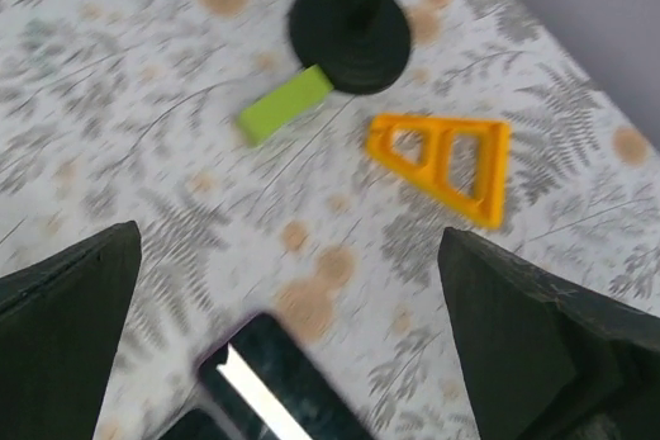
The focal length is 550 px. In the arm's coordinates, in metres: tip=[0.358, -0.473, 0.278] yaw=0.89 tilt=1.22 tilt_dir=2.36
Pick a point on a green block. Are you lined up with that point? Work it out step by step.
Green block: at (274, 110)
Spot straight below the gripper: (193, 314)
Error right in the image ≈ 0.049 m
Error up in the image ≈ 0.149 m
Image right, in the arm's axes = (cos(yaw), sin(yaw)) = (cos(0.89), sin(0.89)) = (0.629, 0.777)
Image up, in the arm's axes = (-sin(yaw), cos(yaw)) = (-0.777, 0.629)
Move = error right × image right + error up × image up = 0.049 × (0.629, 0.777) + 0.149 × (-0.777, 0.629) = (-0.085, 0.132) m
Goal = tip + move = (0.358, -0.473) + (-0.085, 0.132) = (0.273, -0.341) m
Length of the move = √((-0.085)² + 0.132²) = 0.157 m
Lined up (within 0.02 m)? 0.157 ≥ 0.02, so no
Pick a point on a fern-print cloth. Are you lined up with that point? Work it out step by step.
Fern-print cloth: at (20, 42)
Spot straight below the gripper: (193, 314)
Error right in the image ≈ -0.140 m
Error up in the image ≈ 0.194 m
Image right, in the arm's axes = (cos(yaw), sin(yaw)) = (cos(0.89), sin(0.89)) = (0.629, 0.777)
Image up, in the arm's axes = (-sin(yaw), cos(yaw)) = (-0.777, 0.629)
Move = error right × image right + error up × image up = -0.140 × (0.629, 0.777) + 0.194 × (-0.777, 0.629) = (-0.239, 0.013) m
Goal = tip + move = (0.358, -0.473) + (-0.239, 0.013) = (0.119, -0.460) m
Length of the move = √((-0.239)² + 0.013²) = 0.239 m
Lined up (within 0.02 m)? 0.239 ≥ 0.02, so no
